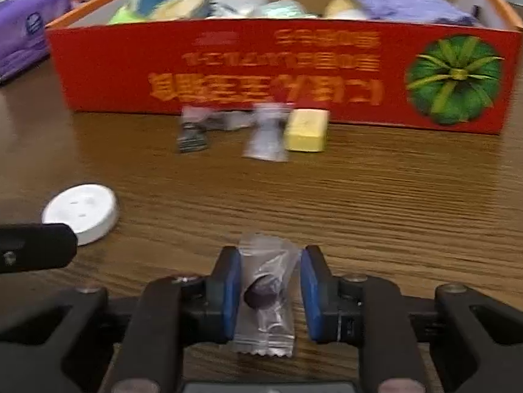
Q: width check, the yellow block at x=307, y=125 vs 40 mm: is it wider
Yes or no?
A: No.
